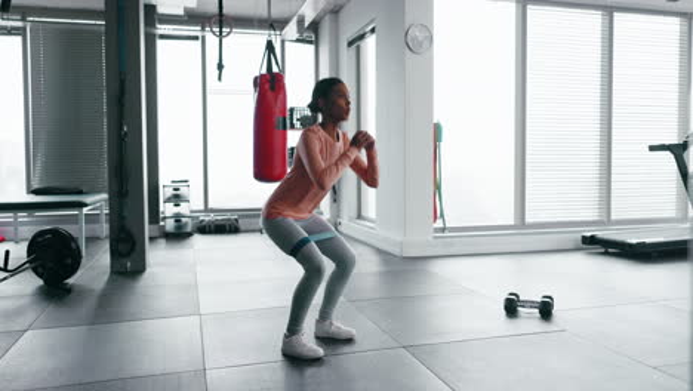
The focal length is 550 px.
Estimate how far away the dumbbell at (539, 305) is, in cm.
339.6
